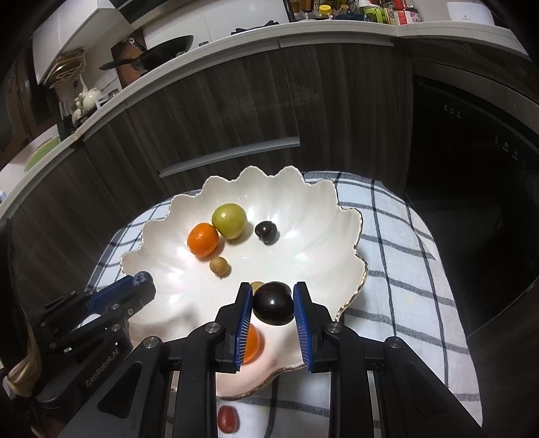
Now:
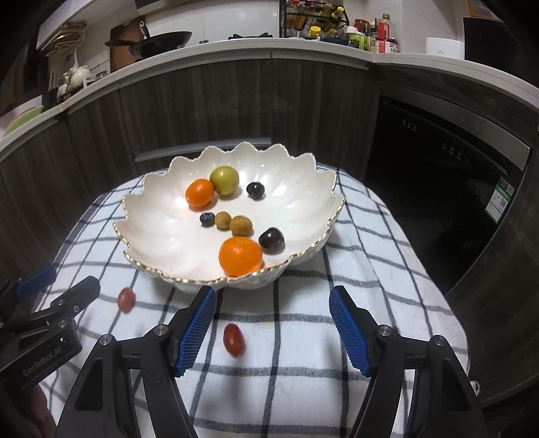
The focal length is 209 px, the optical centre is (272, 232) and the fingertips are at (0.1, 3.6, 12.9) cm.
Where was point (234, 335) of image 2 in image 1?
[227, 417]
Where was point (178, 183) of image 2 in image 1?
[180, 226]
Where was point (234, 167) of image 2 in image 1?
[240, 203]
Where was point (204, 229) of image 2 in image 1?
[212, 281]
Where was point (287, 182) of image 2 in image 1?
[304, 218]
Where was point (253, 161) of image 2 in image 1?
[263, 192]
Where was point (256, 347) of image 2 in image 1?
[249, 427]
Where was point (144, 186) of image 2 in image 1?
[143, 238]
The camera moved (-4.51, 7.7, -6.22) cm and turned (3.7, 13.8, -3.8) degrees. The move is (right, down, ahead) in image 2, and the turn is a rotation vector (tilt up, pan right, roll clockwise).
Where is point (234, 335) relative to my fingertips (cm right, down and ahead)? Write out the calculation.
In image 1: (227, 417)
Lens distortion: too large to triangulate
Estimated depth ≈ 16.0 cm
Right of the camera ≈ -3.2 cm
Down from the camera ≈ 8.7 cm
Offset = (right, down, depth) - fingertips = (-3.2, 8.7, 16.0) - (0.1, 3.6, 12.9) = (-3.3, 5.1, 3.1) cm
Would closing now pinch that exact spot? no
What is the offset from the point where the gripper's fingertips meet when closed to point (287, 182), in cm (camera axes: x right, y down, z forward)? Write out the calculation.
In image 1: (304, 218)
Lens distortion: small
Without the rotation = (304, 218) rotated by (-3.7, -13.8, 3.8) degrees = (254, 232)
Shift in y = 232 - 182 = 50 px
Pixels from centre = 232 - 232 = 0 px
Depth = (focal length * move down - pixels from centre * move ahead) / shift = (209 * 7.7 - 0 * (-6.22)) / 50 = (1609.3 - 0) / 50 = 1609.3 / 50 = 32.2 cm
Right of the camera = (x - centre x) * depth / focal length = (287 - 272) * 32.2 / 209 = 2.3 cm
Down from the camera = (y - centre y) * depth / focal length = (182 - 232) * 32.2 / 209 = -7.7 cm
Offset = (right, down, depth) - fingertips = (2.3, -7.7, 32.2) - (0.1, 3.6, 12.9) = (2.2, -11.3, 19.3) cm
Would closing now pinch that exact spot? no
